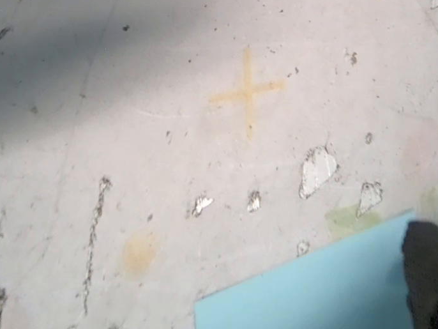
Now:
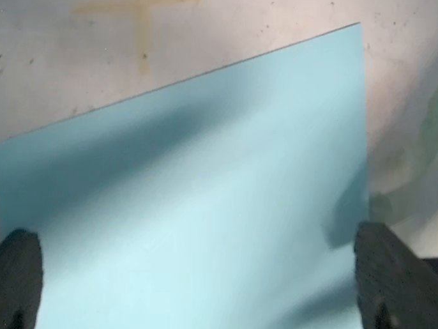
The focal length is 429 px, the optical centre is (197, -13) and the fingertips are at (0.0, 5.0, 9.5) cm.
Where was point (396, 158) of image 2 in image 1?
[429, 195]
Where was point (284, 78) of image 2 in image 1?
[340, 138]
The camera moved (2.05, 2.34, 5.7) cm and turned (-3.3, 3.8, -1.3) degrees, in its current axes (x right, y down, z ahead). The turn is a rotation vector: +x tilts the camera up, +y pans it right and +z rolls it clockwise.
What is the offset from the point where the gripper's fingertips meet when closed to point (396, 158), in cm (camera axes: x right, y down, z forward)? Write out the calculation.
Match in image 1: (429, 195)
Lens distortion: small, but non-square pixels can throw off triangulation
Depth by eye ≈ 16.2 cm
Right of the camera ≈ 7.5 cm
Down from the camera ≈ 6.0 cm
Offset = (right, down, depth) - fingertips = (7.5, 6.0, 16.2) - (0.0, 5.0, 9.5) = (7.5, 1.0, 6.7) cm
Would the fingertips close on that exact spot? no
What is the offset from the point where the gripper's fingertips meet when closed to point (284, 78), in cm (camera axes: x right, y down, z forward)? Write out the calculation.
Match in image 1: (340, 138)
Lens distortion: small, but non-square pixels can throw off triangulation
Depth by eye ≈ 12.8 cm
Right of the camera ≈ 2.6 cm
Down from the camera ≈ 2.5 cm
Offset = (right, down, depth) - fingertips = (2.6, 2.5, 12.8) - (0.0, 5.0, 9.5) = (2.6, -2.5, 3.3) cm
Would the fingertips close on that exact spot? no
